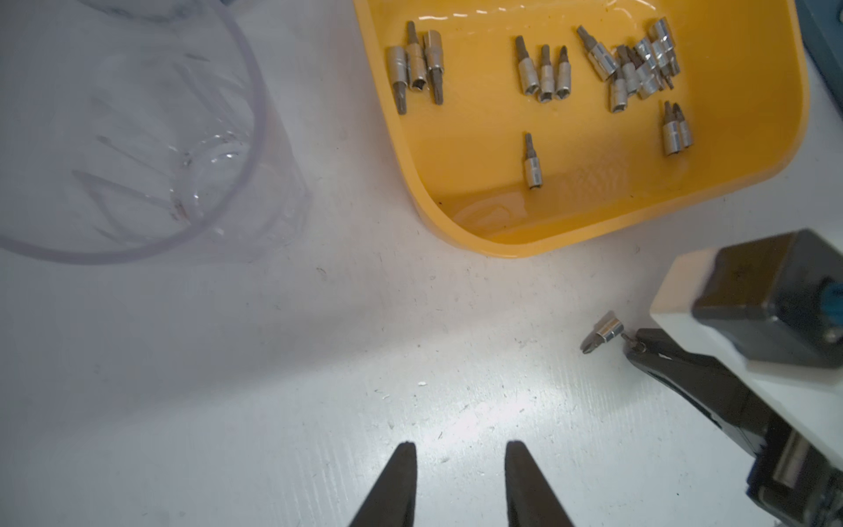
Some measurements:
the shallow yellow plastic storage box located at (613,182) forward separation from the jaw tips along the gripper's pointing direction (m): 0.16
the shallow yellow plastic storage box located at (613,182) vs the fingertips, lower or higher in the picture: higher
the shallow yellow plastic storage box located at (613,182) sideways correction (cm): 13 to the right
